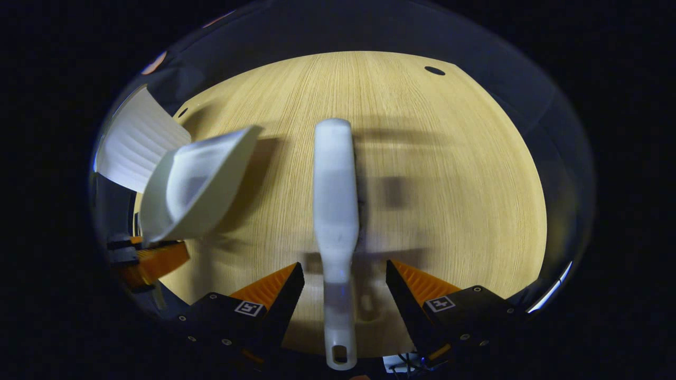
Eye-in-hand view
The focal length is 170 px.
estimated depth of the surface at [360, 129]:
8 inches
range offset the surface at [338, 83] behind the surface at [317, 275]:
4 inches
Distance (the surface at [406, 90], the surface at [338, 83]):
5 inches
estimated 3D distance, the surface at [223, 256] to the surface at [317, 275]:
5 inches
